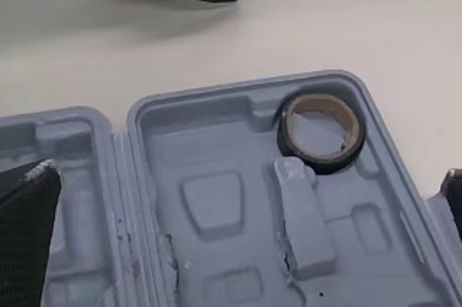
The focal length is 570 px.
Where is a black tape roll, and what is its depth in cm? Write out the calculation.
Location: (326, 164)
Endpoints: (281, 110), (358, 152)
Size in pixels = sqrt((358 - 281)**2 + (152 - 110)**2) = 88 px
Physical size ~ 4.1 cm
Distance from the camera = focal length * physical size / size in pixels = 570 * 4.1 / 88 = 26.6 cm
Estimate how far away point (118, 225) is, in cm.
23.7
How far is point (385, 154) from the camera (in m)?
0.266
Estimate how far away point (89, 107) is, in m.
0.267
